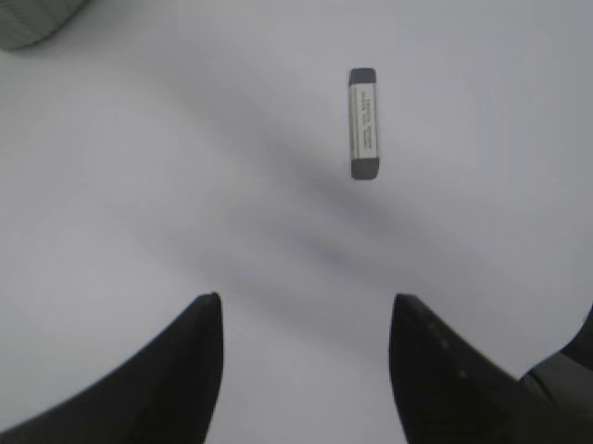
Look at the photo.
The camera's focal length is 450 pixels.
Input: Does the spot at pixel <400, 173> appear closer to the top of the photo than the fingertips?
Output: Yes.
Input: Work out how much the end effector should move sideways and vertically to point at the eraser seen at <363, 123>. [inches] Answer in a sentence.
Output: It needs 1.4 inches right and 0.9 inches up.
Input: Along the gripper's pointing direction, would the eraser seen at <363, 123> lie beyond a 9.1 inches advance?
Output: no
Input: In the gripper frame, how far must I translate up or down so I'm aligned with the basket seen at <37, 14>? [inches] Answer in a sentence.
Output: It's 3.3 inches up.
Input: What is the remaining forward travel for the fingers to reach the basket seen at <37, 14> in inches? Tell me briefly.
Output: Still 5.8 inches.
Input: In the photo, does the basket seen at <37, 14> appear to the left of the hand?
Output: yes
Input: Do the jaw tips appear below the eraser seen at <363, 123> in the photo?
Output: Yes.
